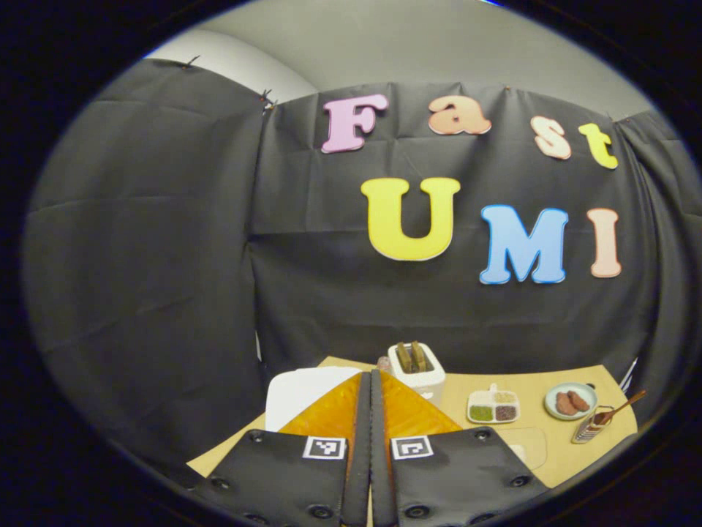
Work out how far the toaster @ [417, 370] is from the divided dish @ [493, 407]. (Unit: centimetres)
30.1 centimetres

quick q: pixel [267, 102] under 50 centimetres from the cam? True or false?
false

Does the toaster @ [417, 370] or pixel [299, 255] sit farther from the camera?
pixel [299, 255]

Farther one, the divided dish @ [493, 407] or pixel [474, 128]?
pixel [474, 128]

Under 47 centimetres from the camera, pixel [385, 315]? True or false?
false

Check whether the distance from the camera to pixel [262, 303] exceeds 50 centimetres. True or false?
true

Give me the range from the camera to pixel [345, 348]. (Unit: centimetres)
93.8 centimetres

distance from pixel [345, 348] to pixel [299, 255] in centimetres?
49.0 centimetres

